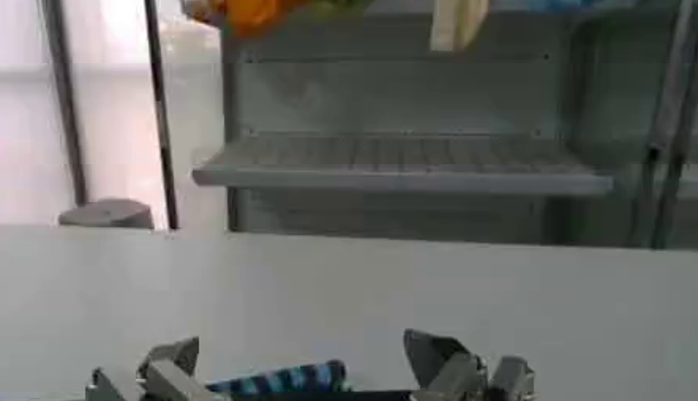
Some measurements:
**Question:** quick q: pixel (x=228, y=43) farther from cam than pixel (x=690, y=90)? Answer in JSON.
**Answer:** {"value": true}

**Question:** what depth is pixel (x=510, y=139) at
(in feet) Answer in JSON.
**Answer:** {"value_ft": 4.8}

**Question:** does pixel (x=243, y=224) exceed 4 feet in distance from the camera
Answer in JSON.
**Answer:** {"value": true}

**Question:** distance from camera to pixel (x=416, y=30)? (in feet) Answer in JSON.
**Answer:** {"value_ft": 4.6}

